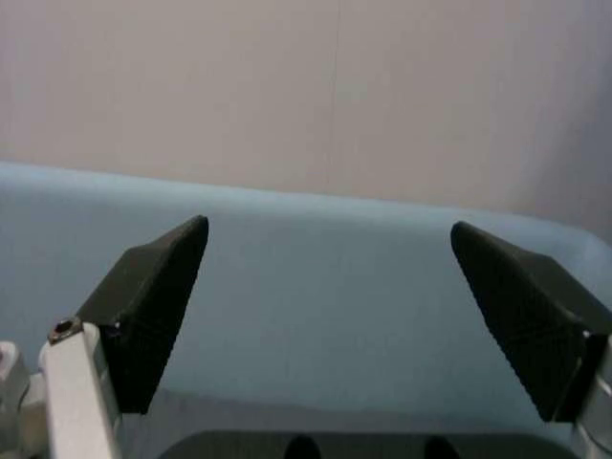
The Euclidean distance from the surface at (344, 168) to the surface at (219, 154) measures 29.6cm.
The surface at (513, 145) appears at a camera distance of 73.8cm.
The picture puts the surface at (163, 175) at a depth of 74.1cm.
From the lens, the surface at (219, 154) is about 72.5cm away.
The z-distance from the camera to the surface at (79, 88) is 70.3cm.
